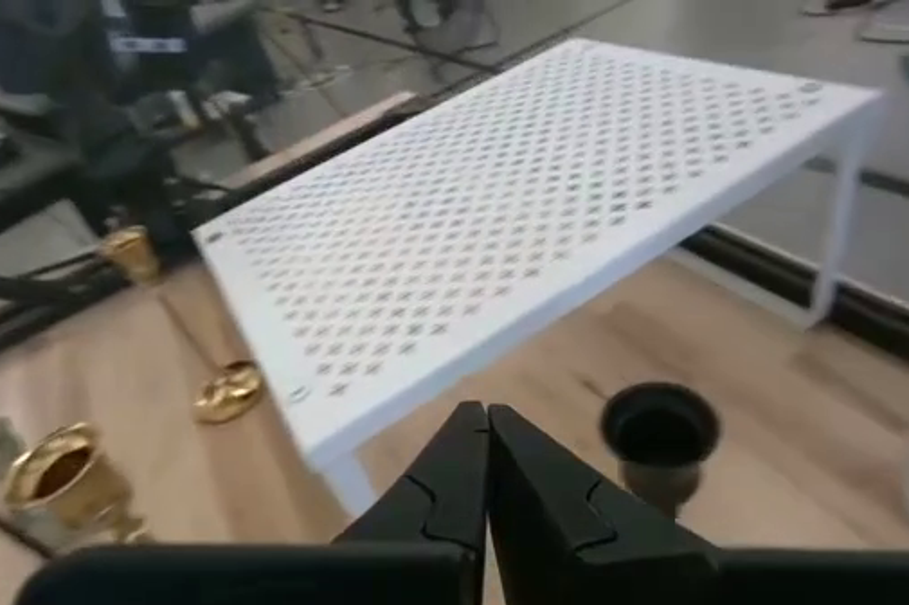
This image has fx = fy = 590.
1. Project the fingertip-to-gold holder located at (x=67, y=494) vector onto the approach axis: how long is it?
roughly 2.2 inches
2. Lateral shift needed to align the end effector with the gold holder located at (x=67, y=494)?
left: 4.9 inches
3. If the gripper moves 1.6 inches in the direction it points, is it still short of the black holder located at (x=659, y=420), or not?
yes
4. does the gripper need to shift right to line up with the black holder located at (x=659, y=420)
yes
5. How far do you have to raise or lower the gripper, in its own frame, to point straight at the gold holder located at (x=67, y=494)?
down: 2.2 inches
